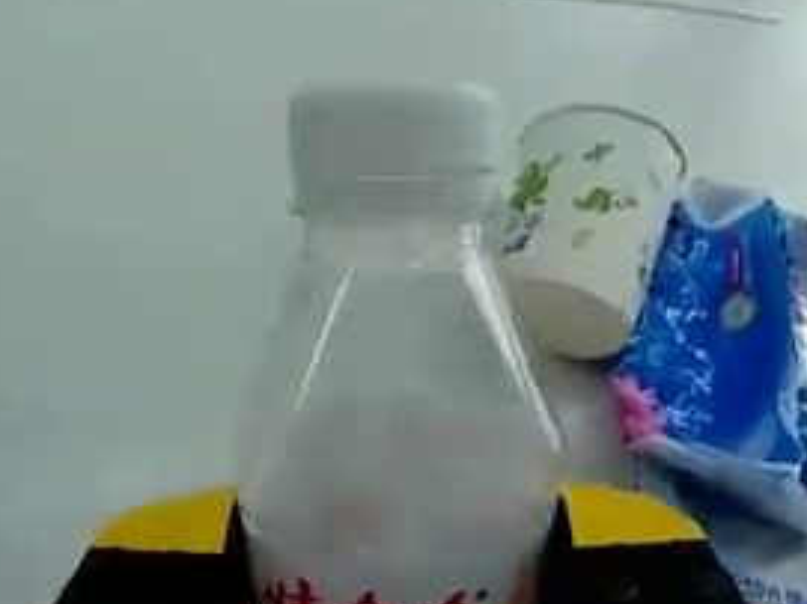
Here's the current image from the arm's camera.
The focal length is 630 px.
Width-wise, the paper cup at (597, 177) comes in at 2.1 inches.
